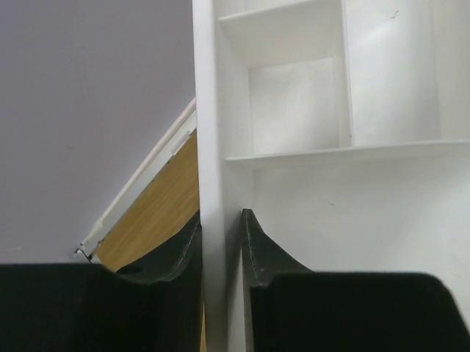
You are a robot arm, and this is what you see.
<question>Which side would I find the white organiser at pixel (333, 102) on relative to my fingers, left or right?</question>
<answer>right</answer>
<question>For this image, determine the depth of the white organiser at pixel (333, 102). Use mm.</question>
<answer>172</answer>
